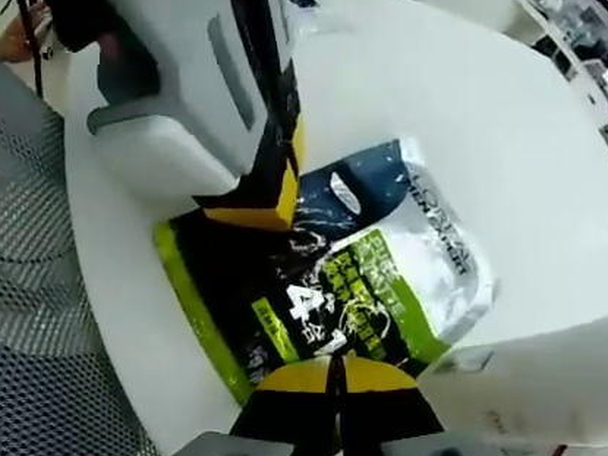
Q1. 500 mm — is point (469, 160) closer than that to the camera? Answer yes or no.
A1. Yes

Q2. 100 mm — is point (435, 219) closer than that to the camera? Answer yes or no.
A2. No

Q3. 20 mm — is point (563, 408) closer than that to the camera? Answer yes or no.
A3. No

Q4. 70 mm — is point (189, 291) closer than that to the camera? Answer yes or no.
A4. No

Q5. 100 mm — is point (235, 148) closer than that to the camera? Answer yes or no.
A5. Yes

Q6. 340 mm — is point (349, 213) closer than that to the camera? Answer yes or no.
A6. Yes

Q7. How far into the scene is point (252, 377), counting from the camera? Reply in plain English.
A7. It's 112 mm away.

